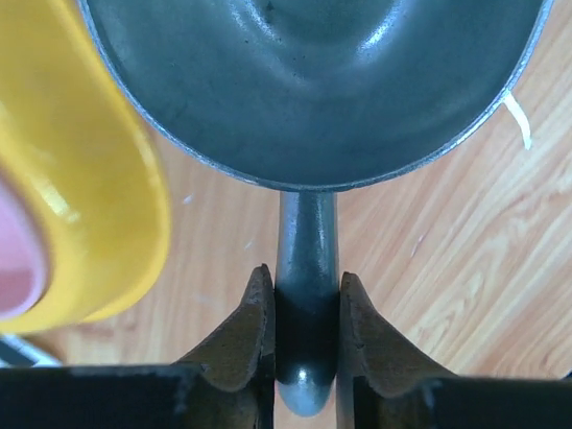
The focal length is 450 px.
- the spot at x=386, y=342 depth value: 86 mm
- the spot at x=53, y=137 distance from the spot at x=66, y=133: 5 mm
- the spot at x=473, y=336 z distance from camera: 247 mm
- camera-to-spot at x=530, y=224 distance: 205 mm
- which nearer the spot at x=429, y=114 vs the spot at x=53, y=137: The spot at x=429, y=114
